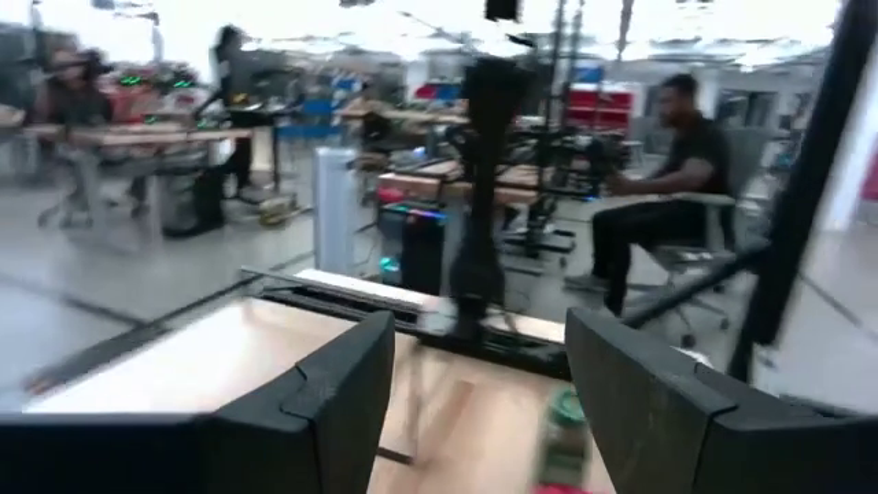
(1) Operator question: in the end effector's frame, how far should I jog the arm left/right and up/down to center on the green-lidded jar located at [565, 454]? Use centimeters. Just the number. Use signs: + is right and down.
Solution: 10.5, 26.5
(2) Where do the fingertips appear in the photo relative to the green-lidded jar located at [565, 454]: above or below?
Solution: above
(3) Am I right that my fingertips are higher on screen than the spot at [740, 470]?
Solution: yes
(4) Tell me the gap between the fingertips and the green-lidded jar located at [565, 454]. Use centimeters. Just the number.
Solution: 36.4
